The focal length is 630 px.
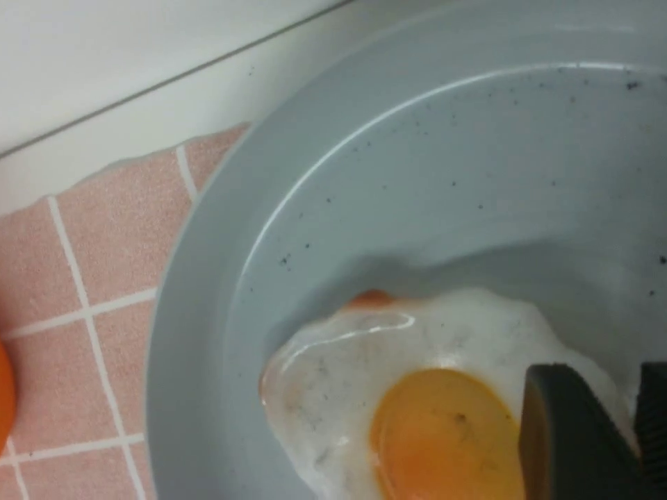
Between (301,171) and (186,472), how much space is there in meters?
0.09

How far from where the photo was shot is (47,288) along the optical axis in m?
0.20

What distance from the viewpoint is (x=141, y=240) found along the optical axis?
183 millimetres

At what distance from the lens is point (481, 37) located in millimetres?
133

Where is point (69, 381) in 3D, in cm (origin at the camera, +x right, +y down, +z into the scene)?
(-8.4, 4.2, 20.2)

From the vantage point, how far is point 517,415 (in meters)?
0.14

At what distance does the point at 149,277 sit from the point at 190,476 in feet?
0.19

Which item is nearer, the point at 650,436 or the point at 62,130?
the point at 650,436

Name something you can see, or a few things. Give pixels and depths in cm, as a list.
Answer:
- fried egg (438, 361): 14.4 cm

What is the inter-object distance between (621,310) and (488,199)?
37 mm

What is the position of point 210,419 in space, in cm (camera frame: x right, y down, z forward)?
(-3.4, 4.6, 17.3)

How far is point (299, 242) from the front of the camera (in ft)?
0.53

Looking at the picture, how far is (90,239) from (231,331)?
0.06m

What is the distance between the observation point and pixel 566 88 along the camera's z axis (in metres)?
0.13

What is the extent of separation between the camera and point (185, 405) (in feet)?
0.56

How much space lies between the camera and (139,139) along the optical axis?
177mm

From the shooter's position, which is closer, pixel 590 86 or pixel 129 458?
pixel 590 86
